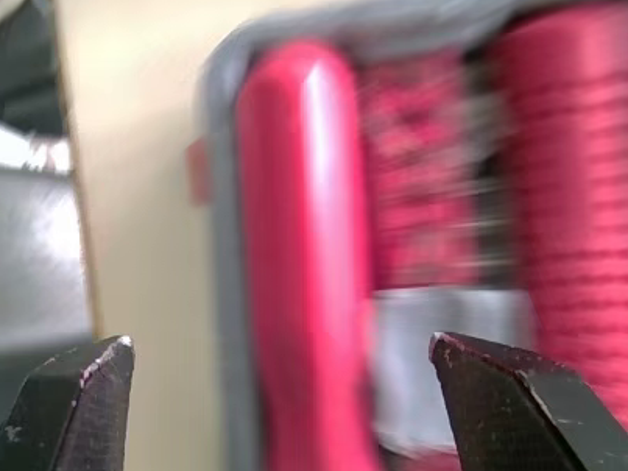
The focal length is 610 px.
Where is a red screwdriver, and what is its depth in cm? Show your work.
Position in the image: (307, 275)
Edge pixels: (258, 365), (369, 358)
Span in pixels = sqrt((369 - 258)**2 + (365 - 358)**2) = 111 px
True span ~ 2.3 cm
Depth = focal length * true span / span in pixels = 610 * 2.3 / 111 = 12.6 cm
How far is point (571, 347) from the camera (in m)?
0.116
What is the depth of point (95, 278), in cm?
16.4
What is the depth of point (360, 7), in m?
0.122
